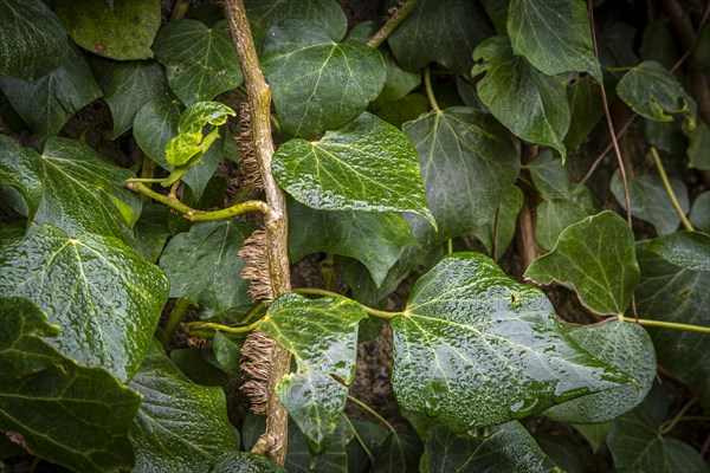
The real-world length of the green stem at pixel (x=336, y=295) comes to approximately 4.8 cm.
The length of the ivy leaf at pixel (x=485, y=348) is about 9.6 cm.
The real-world width of the brown fuzzy root at pixel (x=257, y=369) is close to 1.1 cm.
The maximum extent of the brown fuzzy root at pixel (x=257, y=369) is roughly 3.2 cm.
The span of the ivy leaf at pixel (x=485, y=348) from edge to edge is 6.2 cm.
